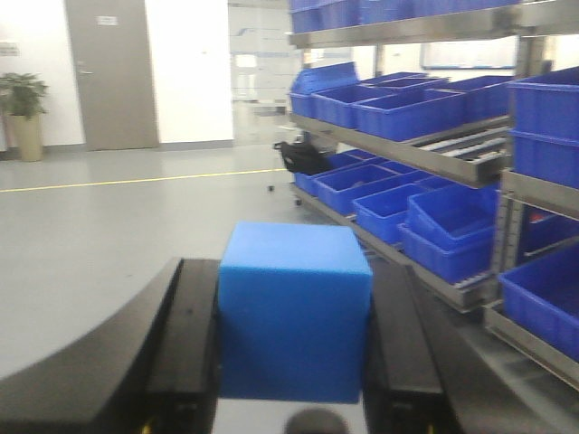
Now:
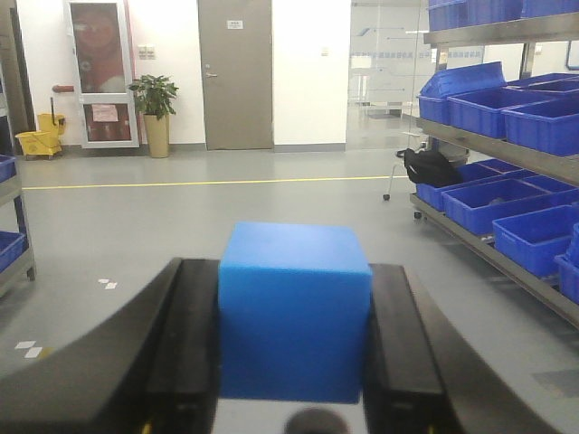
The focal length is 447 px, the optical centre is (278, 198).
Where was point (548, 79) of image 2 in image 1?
[395, 77]
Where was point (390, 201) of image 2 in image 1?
[274, 191]
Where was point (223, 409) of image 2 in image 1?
hidden
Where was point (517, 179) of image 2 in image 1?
[375, 165]
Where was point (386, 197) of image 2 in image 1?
[271, 188]
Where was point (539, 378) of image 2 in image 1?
hidden
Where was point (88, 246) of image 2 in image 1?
out of view
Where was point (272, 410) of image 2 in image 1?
hidden
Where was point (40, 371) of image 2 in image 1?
on the gripper
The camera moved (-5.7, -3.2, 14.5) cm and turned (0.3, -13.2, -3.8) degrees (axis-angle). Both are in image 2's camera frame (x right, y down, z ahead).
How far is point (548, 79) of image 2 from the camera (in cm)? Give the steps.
Same point in image 1: (395, 77)
Lens distortion: small
With the camera's turn undone = (395, 77) rotated by (-0.3, 13.2, 3.8) degrees = (523, 80)
Parallax in x = 523 - 548 = -25 px
Pixels from centre = 523 - 278 = 245 px
Depth = (focal length · move right - pixels from centre · move ahead) / parallax = (447 · (-5.7) - 245 · 14.5) / (-25) = (-2547.9 - 3552.5) / (-25) = -6100.4 / (-25) = 244.0 cm
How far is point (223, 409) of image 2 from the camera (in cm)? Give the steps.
Same point in image 1: hidden, so can't triangulate
Depth by eye ≈ 146.6 cm
